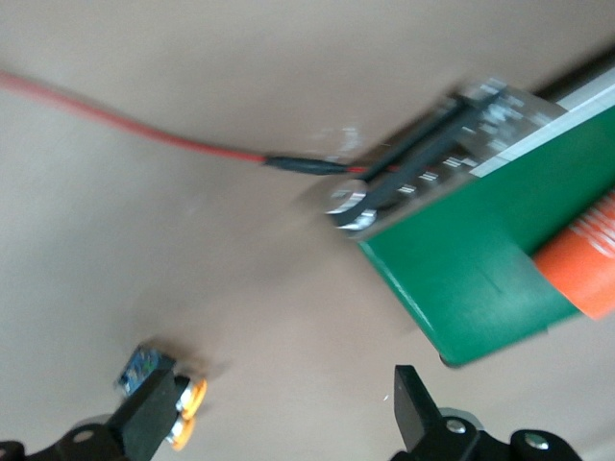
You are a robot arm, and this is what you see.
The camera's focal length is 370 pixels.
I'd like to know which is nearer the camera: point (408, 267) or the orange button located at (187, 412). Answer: Point (408, 267) is closest.
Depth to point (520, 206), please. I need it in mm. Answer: The camera is 215 mm from point (520, 206).
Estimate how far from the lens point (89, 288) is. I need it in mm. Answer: It's about 322 mm away.
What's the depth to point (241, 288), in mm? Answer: 329 mm from the camera.
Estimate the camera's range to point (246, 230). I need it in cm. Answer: Looks like 29.7 cm.
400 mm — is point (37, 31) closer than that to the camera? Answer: Yes.
